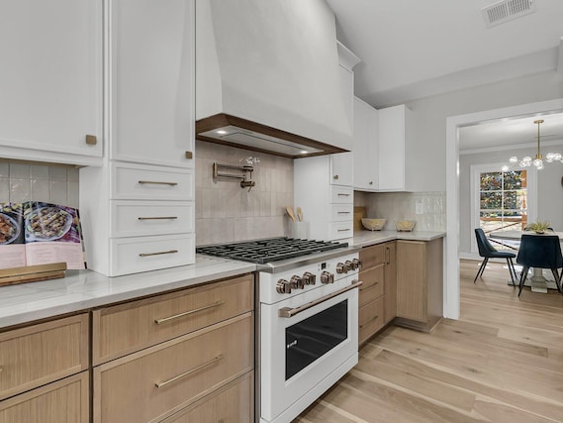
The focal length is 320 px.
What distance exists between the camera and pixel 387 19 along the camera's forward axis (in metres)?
2.62

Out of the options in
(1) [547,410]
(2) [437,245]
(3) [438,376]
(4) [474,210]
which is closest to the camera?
(1) [547,410]

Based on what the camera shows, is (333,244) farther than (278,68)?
Yes

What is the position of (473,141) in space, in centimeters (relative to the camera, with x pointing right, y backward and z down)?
(377, -622, -138)

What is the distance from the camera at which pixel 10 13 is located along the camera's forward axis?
1.13 m

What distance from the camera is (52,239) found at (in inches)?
53.1

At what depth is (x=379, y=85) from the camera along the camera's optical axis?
11.0 ft

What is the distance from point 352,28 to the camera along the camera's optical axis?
9.04 ft

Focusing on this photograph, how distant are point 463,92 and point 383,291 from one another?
7.24 ft

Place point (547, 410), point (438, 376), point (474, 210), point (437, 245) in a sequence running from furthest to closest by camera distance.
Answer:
point (474, 210)
point (437, 245)
point (438, 376)
point (547, 410)

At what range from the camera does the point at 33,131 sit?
1.18 metres

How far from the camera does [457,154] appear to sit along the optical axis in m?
3.34

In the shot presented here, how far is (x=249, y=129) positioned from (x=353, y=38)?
176 cm

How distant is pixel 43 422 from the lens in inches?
37.2

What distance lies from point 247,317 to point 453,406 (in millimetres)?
1396

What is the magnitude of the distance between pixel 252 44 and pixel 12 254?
4.69 feet

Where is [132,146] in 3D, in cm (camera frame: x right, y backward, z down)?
(-64, -141, -28)

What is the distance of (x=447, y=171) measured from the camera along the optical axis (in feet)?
10.9

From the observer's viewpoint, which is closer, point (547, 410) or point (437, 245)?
point (547, 410)

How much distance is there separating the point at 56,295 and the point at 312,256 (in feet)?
3.99

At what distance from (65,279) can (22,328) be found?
1.29 feet

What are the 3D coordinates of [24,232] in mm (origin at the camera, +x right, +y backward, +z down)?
(-1027, -1327, 83)

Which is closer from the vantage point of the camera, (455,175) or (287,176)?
(287,176)
